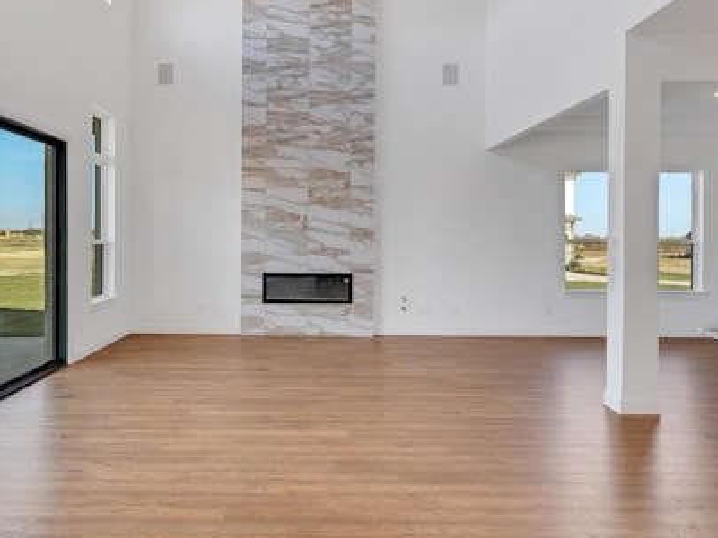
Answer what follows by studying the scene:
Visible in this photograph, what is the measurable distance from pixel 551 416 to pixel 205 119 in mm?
5692

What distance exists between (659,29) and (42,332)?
230 inches

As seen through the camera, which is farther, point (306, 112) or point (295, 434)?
point (306, 112)

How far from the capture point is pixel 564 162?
794 cm

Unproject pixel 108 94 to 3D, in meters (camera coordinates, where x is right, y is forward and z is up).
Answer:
(-3.05, 6.55, 2.13)

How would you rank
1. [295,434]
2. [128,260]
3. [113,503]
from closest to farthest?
1. [113,503]
2. [295,434]
3. [128,260]

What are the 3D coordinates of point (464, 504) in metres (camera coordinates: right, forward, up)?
(0.51, 2.93, -1.16)

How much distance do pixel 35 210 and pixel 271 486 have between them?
3.63m

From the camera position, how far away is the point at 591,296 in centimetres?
801

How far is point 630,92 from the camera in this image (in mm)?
4288

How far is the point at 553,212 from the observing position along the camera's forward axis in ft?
26.3

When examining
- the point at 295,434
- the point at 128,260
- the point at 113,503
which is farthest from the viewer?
the point at 128,260

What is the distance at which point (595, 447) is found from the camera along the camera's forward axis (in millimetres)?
3817

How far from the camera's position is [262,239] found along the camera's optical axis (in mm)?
7677

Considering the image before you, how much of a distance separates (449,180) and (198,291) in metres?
3.79

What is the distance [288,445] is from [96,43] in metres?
5.06

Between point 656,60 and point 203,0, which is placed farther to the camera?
point 203,0

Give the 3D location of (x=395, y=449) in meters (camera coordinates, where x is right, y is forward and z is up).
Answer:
(0.22, 3.66, -1.13)

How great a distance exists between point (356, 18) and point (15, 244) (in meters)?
5.29

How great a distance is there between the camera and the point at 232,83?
7562 millimetres

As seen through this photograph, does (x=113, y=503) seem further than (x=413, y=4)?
No

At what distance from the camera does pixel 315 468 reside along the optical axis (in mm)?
3296

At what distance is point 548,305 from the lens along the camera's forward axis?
8.02 meters
